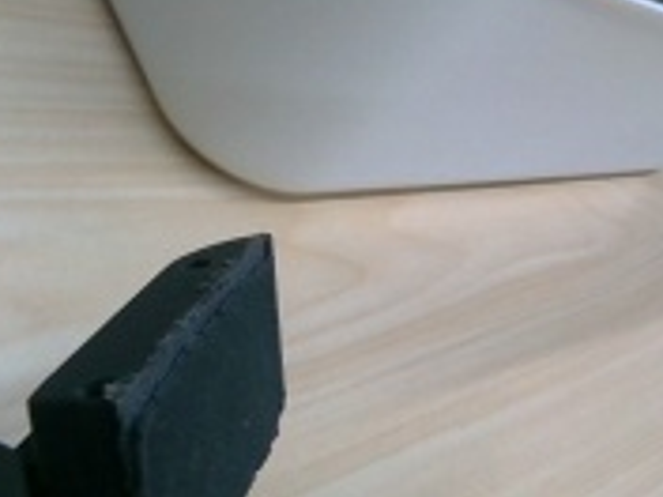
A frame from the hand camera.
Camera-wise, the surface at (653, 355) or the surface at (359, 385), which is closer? surface at (359, 385)
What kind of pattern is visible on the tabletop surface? Light wood grain
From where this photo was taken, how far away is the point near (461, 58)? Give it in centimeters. 18
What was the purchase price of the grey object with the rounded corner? The price of the grey object cannot be determined from the photo.
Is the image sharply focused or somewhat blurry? Somewhat blurry
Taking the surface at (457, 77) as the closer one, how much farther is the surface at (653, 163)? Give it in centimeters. 14
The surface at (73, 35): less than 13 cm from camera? No.
